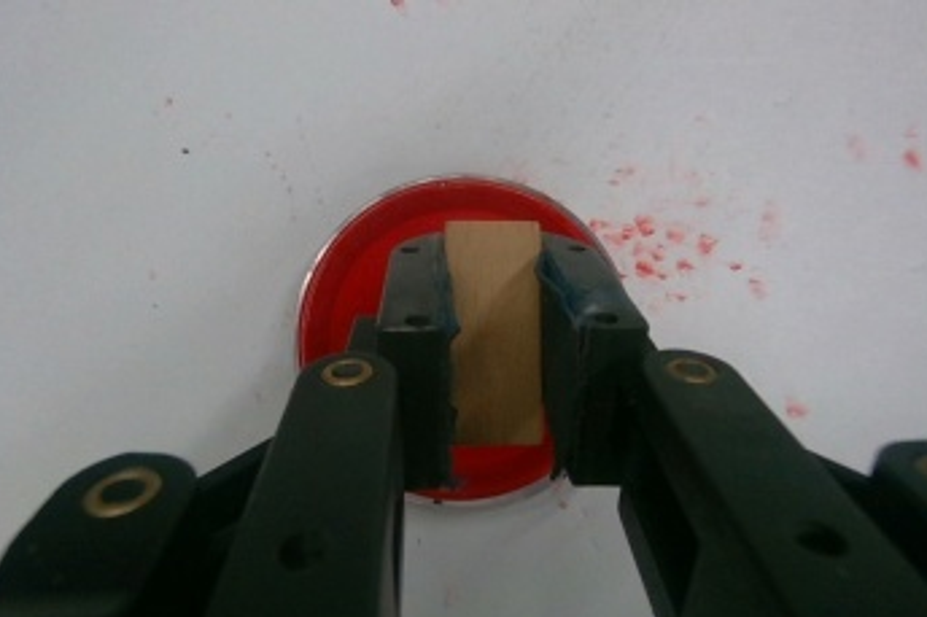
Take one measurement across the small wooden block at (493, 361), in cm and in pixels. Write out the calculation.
Real span ≈ 3.9 cm
Opposite edges: (493, 222), (493, 443)
Span in pixels = 443 - 222 = 221 px
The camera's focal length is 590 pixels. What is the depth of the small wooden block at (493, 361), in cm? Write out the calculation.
Depth = focal length * real span / span in pixels = 590 * 3.9 / 221 = 10.4 cm
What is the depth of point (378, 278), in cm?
14.4
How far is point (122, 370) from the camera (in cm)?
15.6
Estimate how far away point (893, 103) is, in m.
0.155
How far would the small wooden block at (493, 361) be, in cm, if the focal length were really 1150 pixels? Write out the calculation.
Depth = focal length * real span / span in pixels = 1150 * 3.9 / 221 = 20.3 cm
